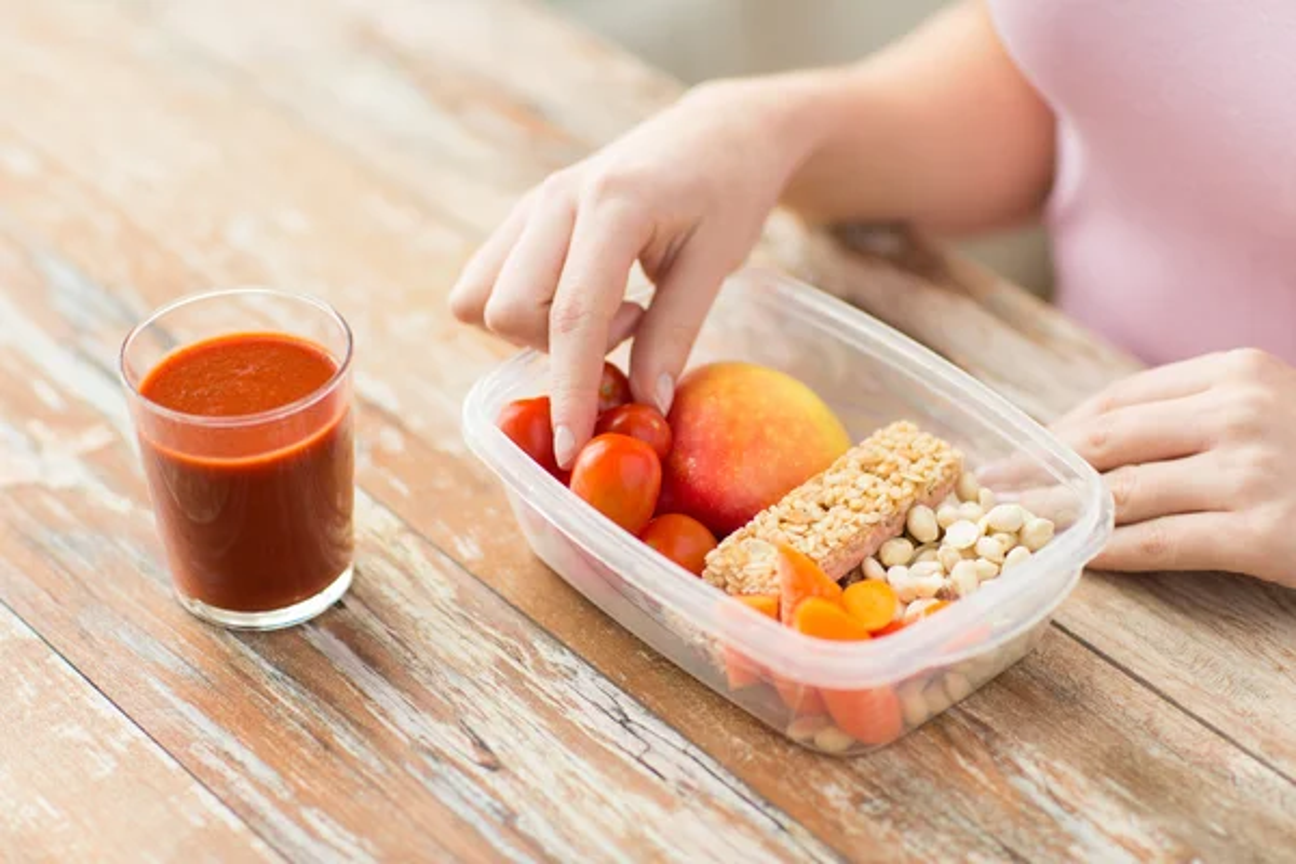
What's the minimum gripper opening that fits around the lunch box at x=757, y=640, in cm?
13.2 centimetres

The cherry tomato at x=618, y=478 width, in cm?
3.0 centimetres

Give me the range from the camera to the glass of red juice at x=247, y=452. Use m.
0.715 metres

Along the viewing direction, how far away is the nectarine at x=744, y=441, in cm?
77.1 centimetres

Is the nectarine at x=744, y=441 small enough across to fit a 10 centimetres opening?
yes

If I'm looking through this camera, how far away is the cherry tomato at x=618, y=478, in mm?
739 millimetres

